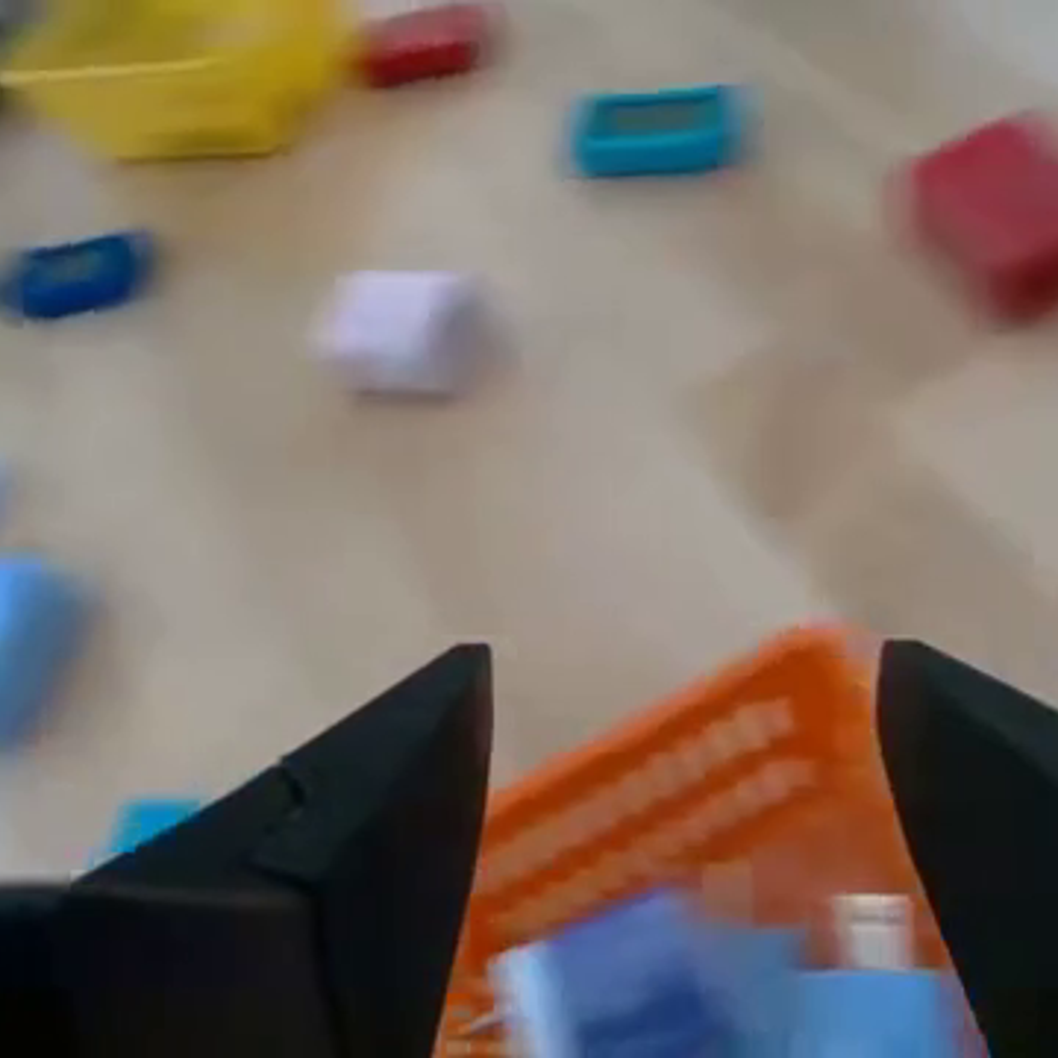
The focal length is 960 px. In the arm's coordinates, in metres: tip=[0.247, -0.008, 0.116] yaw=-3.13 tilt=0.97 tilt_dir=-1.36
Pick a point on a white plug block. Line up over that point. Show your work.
White plug block: pixel (398, 333)
Going straight down, the gripper lands at: (812, 908)
Gap right in the image ≈ -0.115 m
Gap up in the image ≈ 0.184 m
Image right, in the arm's axes = (cos(yaw), sin(yaw)) = (cos(-3.13), sin(-3.13)) = (-1.000, -0.012)
Image up, in the arm's axes = (-sin(yaw), cos(yaw)) = (0.012, -1.000)
Move = gap right · image right + gap up · image up = -0.115 · (-1.000, -0.012) + 0.184 · (0.012, -1.000) = (0.117, -0.183) m
Goal = tip + move = (0.247, -0.008) + (0.117, -0.183) = (0.364, -0.191) m
Length of the move = √(0.117² + (-0.183)²) = 0.217 m
Lined up already (within 0.02 m)? 0.217 ≥ 0.02, so no
